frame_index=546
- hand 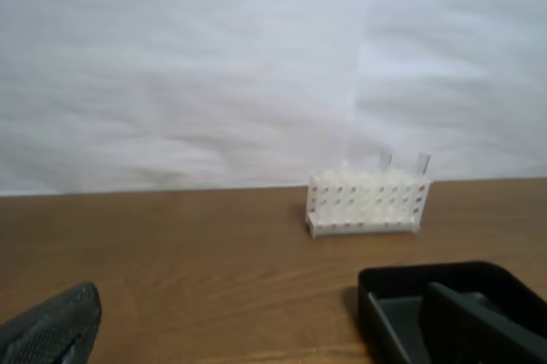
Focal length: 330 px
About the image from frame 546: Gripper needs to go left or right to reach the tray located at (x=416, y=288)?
Pretty sure it's right.
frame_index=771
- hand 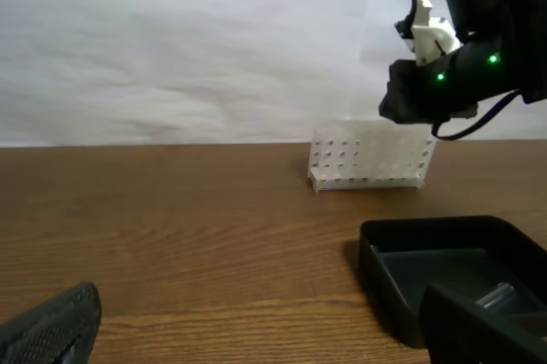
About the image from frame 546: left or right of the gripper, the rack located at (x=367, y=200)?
That's right.
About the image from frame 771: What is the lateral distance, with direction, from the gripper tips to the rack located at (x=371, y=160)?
Roughly 0.145 metres to the right.
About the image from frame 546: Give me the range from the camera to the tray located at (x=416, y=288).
The tray located at (x=416, y=288) sits about 0.389 metres away.
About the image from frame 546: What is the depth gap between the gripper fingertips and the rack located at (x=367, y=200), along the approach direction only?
Looks like 0.379 metres.
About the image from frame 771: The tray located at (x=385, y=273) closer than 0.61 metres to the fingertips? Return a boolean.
True
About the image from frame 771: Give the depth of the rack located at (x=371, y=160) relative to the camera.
I'd say 0.488 metres.
